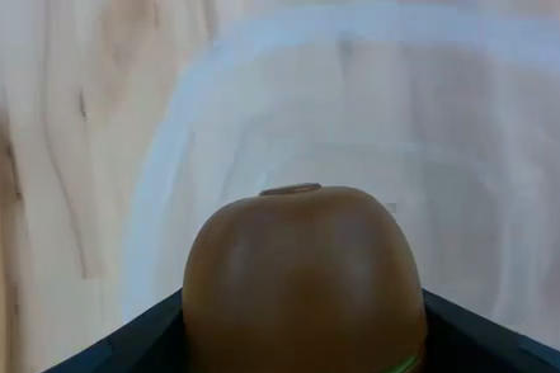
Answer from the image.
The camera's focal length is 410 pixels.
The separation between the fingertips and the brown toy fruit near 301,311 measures 4.0 centimeters.
